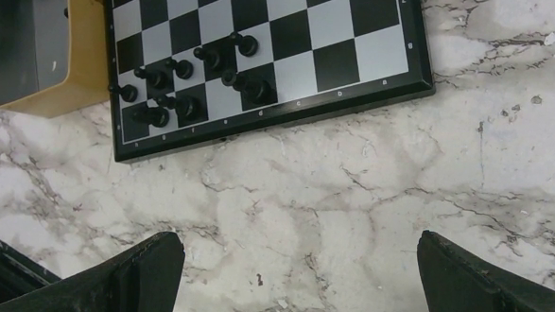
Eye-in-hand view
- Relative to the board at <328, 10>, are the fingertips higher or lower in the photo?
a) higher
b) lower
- b
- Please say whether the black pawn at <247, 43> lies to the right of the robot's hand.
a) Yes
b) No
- b
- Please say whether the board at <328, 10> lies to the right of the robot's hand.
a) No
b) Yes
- b
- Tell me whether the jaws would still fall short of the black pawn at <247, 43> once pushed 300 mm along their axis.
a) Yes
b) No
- b
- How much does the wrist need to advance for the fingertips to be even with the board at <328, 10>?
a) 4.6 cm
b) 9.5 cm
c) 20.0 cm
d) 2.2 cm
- c
